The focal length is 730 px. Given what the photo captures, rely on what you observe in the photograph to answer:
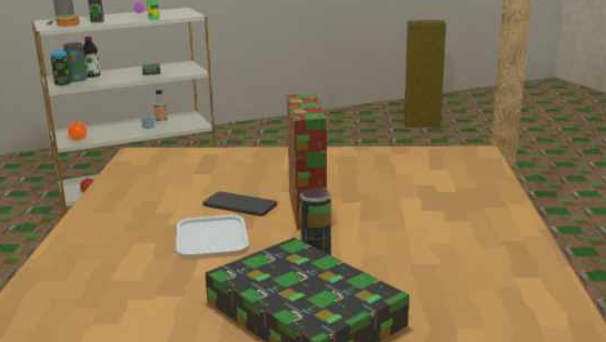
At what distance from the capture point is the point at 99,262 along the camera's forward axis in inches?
51.66

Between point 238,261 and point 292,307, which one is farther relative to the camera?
point 238,261

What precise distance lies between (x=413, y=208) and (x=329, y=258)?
14.68 inches

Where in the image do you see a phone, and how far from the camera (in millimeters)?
(240,203), 1531 millimeters

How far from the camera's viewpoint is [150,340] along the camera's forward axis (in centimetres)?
107.8

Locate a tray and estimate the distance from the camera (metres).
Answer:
(211, 237), 1.396 metres

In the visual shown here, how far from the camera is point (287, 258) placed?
1.20 m

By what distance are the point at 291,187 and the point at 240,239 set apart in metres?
0.18

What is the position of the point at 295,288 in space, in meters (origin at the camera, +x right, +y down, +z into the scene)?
(-0.012, 0.178, 1.106)

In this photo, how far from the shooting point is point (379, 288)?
1102 mm

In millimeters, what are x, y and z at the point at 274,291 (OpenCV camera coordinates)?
(-44, 182, 1098)

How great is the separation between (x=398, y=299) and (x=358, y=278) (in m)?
0.08

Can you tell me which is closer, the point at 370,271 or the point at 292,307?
the point at 292,307

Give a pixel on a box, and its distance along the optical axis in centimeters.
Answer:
(307, 303), 106.4 centimeters

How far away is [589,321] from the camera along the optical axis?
111.0 cm

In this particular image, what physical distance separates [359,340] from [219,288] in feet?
0.79

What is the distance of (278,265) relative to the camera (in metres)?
1.17

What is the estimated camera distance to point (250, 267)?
1.17 metres

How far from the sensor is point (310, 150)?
4.488ft
